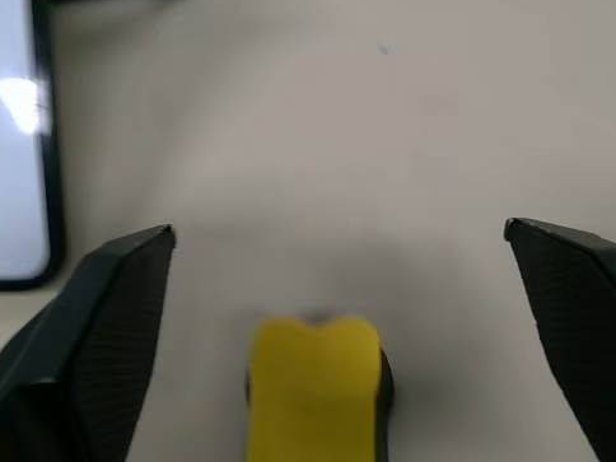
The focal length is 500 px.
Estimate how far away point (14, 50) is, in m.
0.134
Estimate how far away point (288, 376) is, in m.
0.124
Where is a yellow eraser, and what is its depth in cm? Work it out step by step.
Position in the image: (316, 402)
Endpoints: (248, 405), (389, 412)
Span in the image = √((389 − 248)² + (412 − 405)²) = 141 px
Actual span ≈ 3.6 cm
Depth = focal length × actual span ÷ span in the image = 500 × 3.6 ÷ 141 = 12.8 cm
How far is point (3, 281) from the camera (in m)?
0.142
